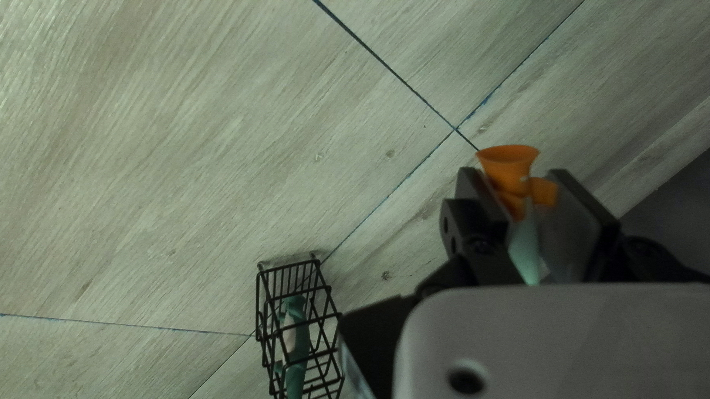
Query: From where this photo was taken, how far away is the point at (x=234, y=78) (millimeters)?
Result: 238 millimetres
Query: farther from camera: the point at (x=447, y=123) or the point at (x=219, y=139)?
Result: the point at (x=447, y=123)
Query: At what distance from the camera does the point at (x=501, y=81) appear (millimeters)?
Result: 330 millimetres
